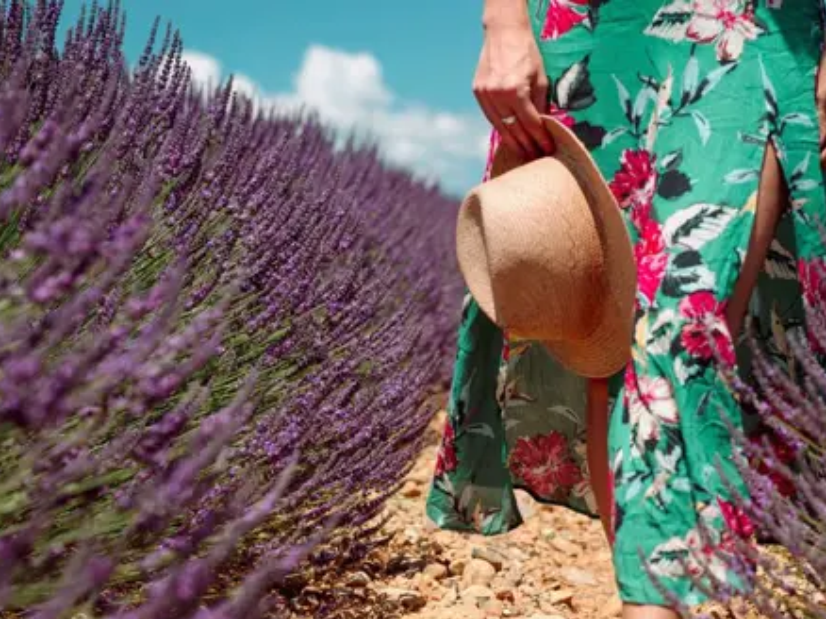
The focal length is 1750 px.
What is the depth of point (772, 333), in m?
2.329
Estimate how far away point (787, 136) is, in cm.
218.4
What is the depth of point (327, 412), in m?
2.714
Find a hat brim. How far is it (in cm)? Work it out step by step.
Position in the image: (615, 261)
Edges: (559, 121), (615, 372)
Size in the image = √((615 - 559)² + (372 - 121)²) = 257 px
True size ≈ 33.3 cm
Distance from the camera = focal length × true size / size in the image = 1750 × 33.3 / 257 = 226.8 cm
